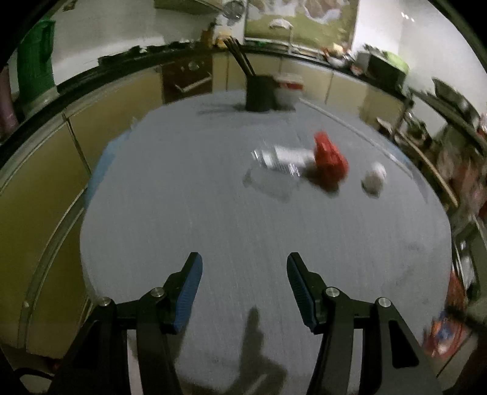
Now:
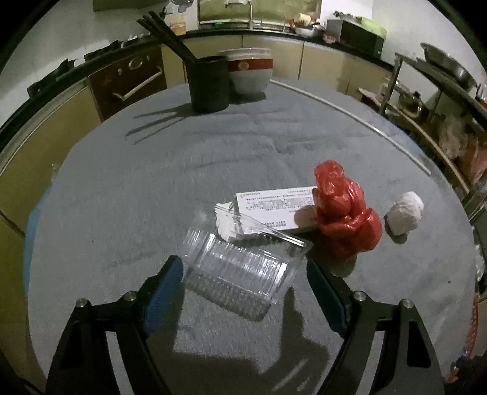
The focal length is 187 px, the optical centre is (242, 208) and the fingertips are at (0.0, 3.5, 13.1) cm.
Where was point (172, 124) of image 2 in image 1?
[231, 114]
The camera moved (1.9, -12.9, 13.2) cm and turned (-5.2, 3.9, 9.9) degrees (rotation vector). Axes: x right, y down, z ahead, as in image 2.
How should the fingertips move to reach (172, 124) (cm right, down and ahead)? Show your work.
Same point in image 1: (231, 114)
Lens distortion: too large to triangulate
Depth by eye ≈ 28.6 cm
Right of the camera ≈ -12.2 cm
Down from the camera ≈ -14.6 cm
From the fingertips = (right, down, depth) - fingertips = (-12.2, -14.6, 28.6) - (0.0, 3.5, 13.1) = (-12.2, -18.1, 15.5) cm
Would closing now pinch that exact spot? no
